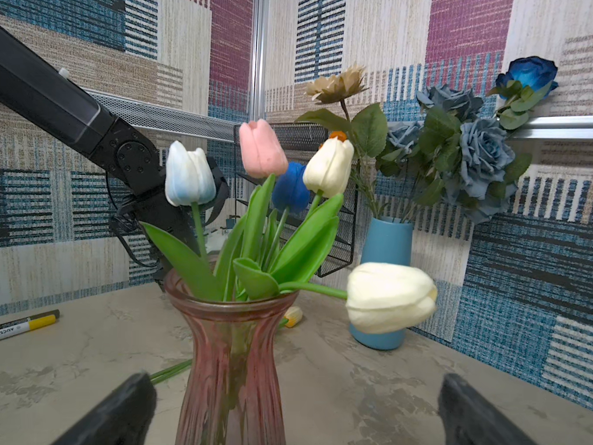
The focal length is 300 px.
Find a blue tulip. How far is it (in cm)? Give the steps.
Pixel: (289, 195)
Edge pixels: (289, 209), (295, 162)
Span in the image = sqrt((295 - 289)^2 + (209 - 162)^2) = 47 px
Actual span ≈ 4.1 cm
Depth = focal length * actual span / span in the image = 300 * 4.1 / 47 = 26.2 cm
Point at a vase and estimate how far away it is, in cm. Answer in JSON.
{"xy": [231, 432], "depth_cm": 20.6}
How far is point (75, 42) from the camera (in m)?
0.60
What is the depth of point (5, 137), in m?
0.56
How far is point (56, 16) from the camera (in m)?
0.58
